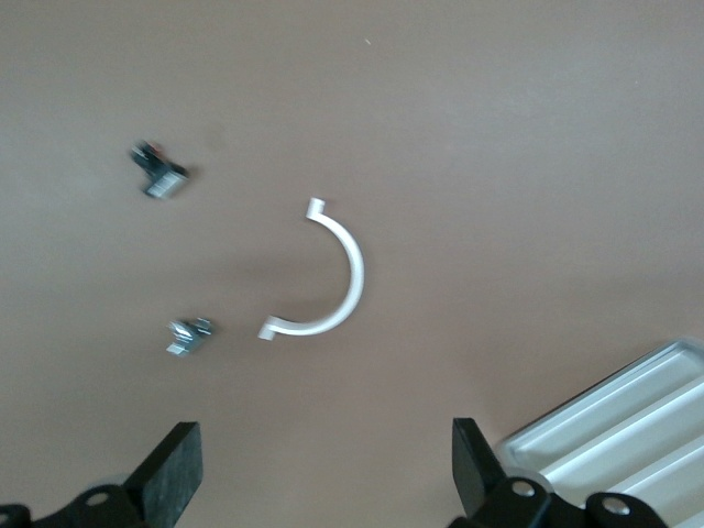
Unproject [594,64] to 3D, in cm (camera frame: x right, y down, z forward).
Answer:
(28.6, -24.5, 50.6)

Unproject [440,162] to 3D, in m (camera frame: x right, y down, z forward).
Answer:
(0.106, -0.133, 0.530)

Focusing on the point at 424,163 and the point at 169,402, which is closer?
the point at 424,163

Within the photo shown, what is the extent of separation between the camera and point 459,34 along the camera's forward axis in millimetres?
503

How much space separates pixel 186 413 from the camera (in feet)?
1.97

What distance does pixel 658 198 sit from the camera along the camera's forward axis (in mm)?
533

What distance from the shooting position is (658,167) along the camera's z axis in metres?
0.53

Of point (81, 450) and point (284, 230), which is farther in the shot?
point (81, 450)

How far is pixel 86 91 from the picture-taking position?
0.52 meters

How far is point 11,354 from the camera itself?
58.8cm

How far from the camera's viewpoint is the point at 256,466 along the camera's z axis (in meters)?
0.61

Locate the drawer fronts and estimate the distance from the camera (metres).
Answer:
(627, 429), 0.493 metres

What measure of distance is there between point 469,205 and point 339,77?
224 millimetres

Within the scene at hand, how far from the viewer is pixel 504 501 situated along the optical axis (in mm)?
100

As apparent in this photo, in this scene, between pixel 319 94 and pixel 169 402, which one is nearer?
pixel 319 94

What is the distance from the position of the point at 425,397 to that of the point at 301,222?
29.2 cm

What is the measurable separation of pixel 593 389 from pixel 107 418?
0.68m

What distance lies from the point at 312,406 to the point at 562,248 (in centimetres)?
39.6
